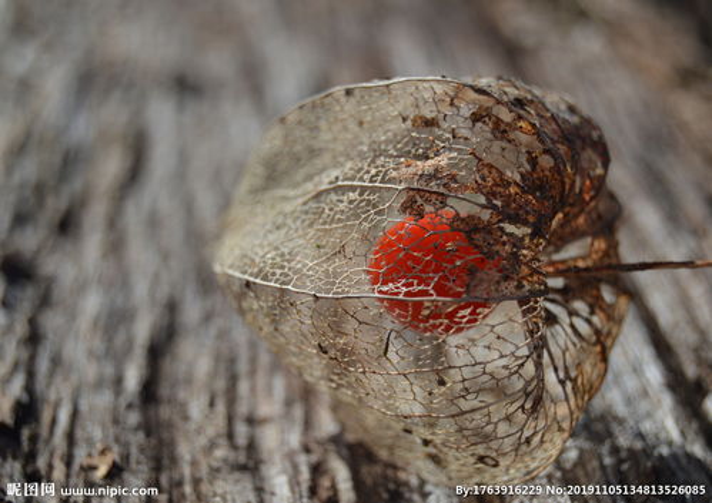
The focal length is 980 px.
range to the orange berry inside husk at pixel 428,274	10 cm
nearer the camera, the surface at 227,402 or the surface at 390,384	the surface at 390,384
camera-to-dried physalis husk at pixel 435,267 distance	10 cm
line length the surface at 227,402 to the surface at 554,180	5 cm
